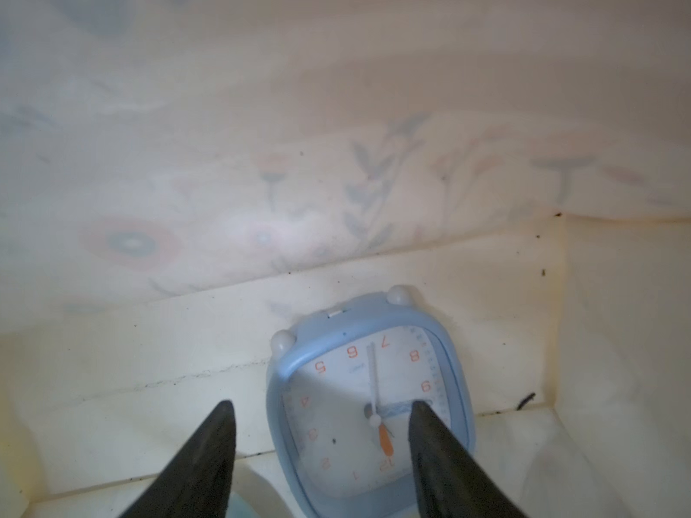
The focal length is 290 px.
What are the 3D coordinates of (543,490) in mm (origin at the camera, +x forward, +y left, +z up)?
(174, -109, -120)

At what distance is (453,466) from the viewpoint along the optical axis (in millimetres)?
69

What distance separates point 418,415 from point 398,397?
128mm

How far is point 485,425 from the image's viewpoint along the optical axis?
0.195m

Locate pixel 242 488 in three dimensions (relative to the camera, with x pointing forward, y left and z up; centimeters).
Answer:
(18.4, 6.7, -13.8)

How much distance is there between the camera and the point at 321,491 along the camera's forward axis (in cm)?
18.0

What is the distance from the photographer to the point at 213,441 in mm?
73

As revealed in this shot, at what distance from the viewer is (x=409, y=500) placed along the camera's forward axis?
175 millimetres

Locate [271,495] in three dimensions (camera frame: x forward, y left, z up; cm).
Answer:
(18.0, 4.7, -13.8)

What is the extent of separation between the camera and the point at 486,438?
191 millimetres

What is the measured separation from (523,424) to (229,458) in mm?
189

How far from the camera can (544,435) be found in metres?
0.189

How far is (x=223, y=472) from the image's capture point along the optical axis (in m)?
0.076

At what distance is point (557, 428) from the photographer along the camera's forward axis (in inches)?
7.53
